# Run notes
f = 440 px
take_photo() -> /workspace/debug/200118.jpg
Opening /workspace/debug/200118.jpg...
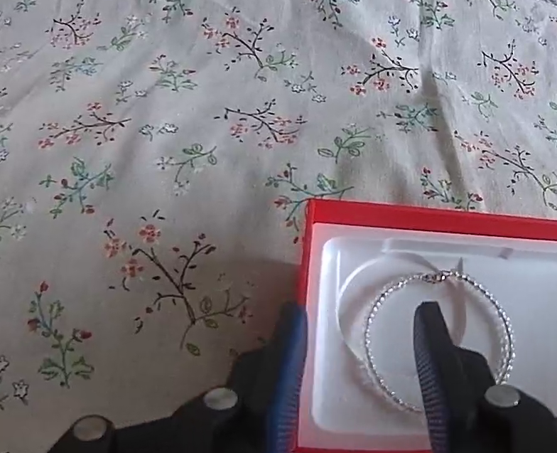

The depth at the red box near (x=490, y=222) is 6.2 in.
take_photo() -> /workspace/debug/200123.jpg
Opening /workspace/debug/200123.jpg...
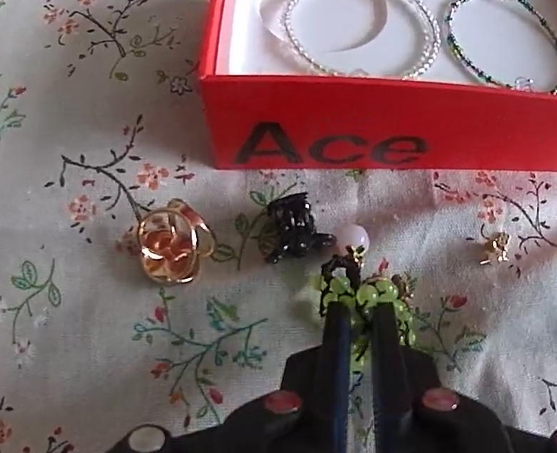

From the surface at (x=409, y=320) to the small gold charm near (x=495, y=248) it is 1.9 in.
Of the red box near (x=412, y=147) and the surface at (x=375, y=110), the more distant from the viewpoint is the red box near (x=412, y=147).
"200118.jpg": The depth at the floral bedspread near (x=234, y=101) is 11.1 in.
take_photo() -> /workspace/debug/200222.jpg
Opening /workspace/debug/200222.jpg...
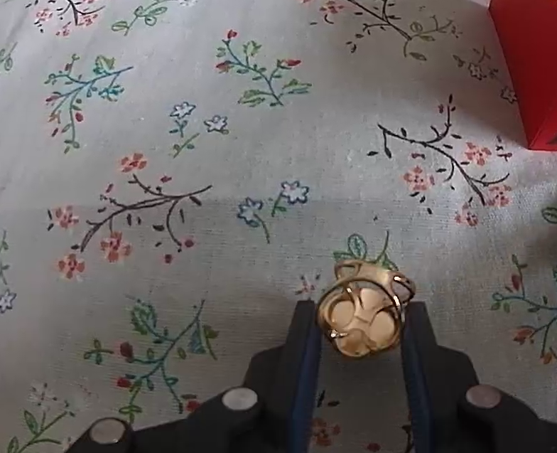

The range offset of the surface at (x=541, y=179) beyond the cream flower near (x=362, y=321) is 1.2 in.
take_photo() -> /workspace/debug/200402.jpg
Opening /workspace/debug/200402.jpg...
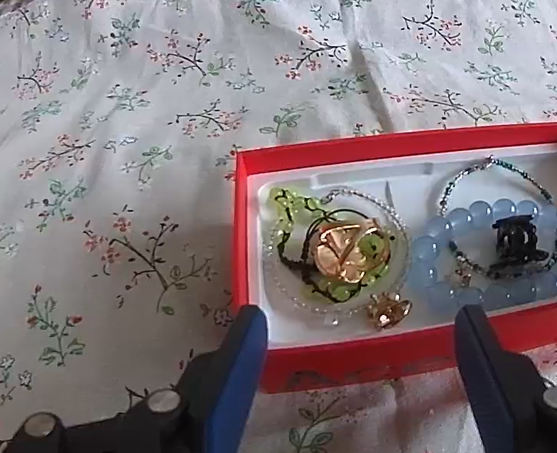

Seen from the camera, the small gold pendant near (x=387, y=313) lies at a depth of 6.1 in.
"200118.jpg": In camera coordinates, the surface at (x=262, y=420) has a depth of 3.0 in.
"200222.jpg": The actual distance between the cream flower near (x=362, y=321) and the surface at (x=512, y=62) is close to 5.3 in.
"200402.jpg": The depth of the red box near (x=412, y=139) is 7.2 in.
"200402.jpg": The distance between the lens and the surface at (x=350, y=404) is 6.7 in.
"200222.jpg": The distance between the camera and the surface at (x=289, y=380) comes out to 3.3 in.
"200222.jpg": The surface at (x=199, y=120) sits 6.4 in from the camera.
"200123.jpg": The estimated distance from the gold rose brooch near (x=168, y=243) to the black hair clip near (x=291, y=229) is 1.7 in.
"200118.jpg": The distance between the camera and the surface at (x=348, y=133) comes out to 10.3 in.
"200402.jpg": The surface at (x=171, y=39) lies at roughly 13.8 in from the camera.
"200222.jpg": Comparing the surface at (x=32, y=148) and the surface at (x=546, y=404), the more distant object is the surface at (x=32, y=148).
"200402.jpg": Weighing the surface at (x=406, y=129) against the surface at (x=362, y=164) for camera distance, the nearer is the surface at (x=362, y=164).
